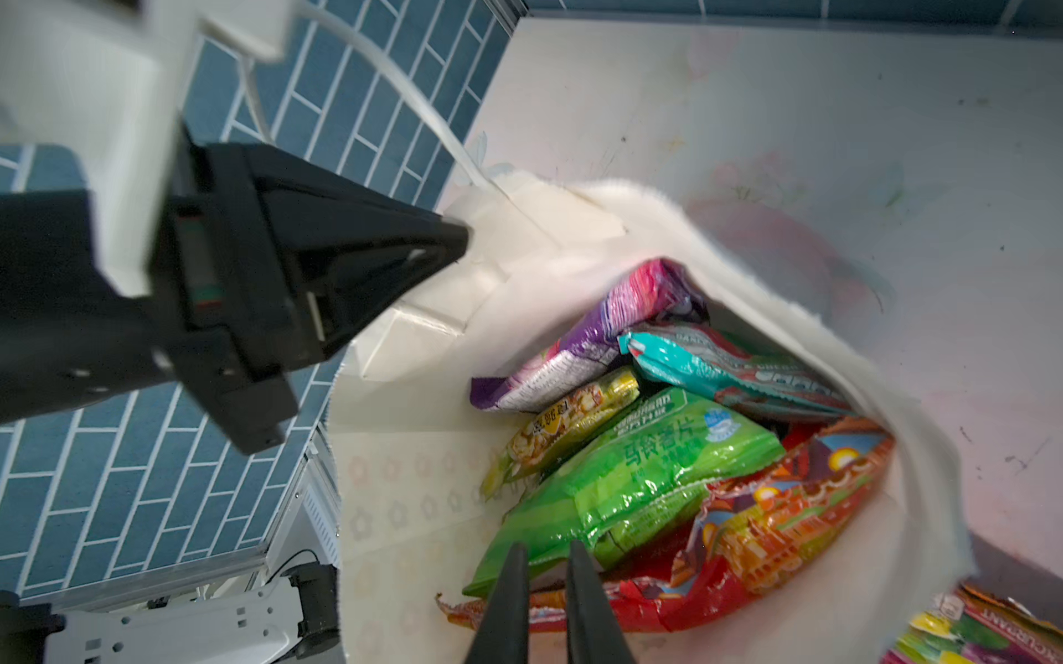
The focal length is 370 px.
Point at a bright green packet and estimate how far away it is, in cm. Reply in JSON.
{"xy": [633, 477], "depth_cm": 17.1}
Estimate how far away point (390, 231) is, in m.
0.134
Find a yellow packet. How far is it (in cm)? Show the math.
Position in the image: (563, 419)
Edges: (482, 484), (636, 376)
Span in the image = sqrt((636 - 482)^2 + (484 - 376)^2) = 188 px
Actual span ≈ 12.6 cm
Depth = focal length * actual span / span in the image = 370 * 12.6 / 188 = 24.8 cm
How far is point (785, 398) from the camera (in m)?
0.182
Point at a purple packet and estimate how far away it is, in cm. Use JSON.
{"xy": [604, 328], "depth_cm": 21.3}
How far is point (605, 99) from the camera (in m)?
0.454
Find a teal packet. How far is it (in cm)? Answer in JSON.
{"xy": [718, 368], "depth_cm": 20.3}
